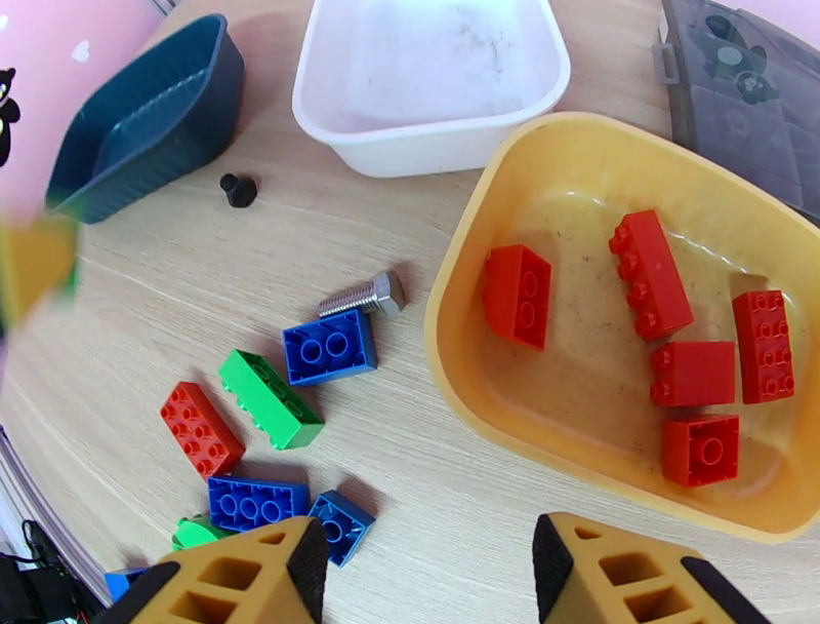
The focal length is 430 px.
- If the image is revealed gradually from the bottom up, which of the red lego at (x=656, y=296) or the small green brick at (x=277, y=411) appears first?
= the small green brick
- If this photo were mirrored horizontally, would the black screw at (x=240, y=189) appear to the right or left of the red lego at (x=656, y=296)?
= right
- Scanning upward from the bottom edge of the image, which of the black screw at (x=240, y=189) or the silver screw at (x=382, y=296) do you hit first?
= the silver screw
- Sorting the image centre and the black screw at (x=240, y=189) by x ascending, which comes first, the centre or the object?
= the object
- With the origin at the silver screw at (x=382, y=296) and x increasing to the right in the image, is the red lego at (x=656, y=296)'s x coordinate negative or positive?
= positive
